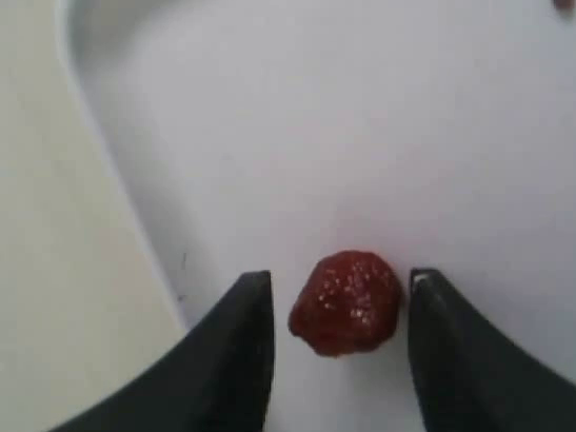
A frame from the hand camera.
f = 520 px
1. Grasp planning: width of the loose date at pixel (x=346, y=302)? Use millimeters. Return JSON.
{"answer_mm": 25}
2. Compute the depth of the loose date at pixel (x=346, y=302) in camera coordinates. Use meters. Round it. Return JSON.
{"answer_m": 0.12}
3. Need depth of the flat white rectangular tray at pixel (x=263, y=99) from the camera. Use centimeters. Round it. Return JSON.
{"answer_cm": 13}
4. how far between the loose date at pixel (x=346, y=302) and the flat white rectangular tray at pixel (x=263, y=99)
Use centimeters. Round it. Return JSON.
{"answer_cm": 5}
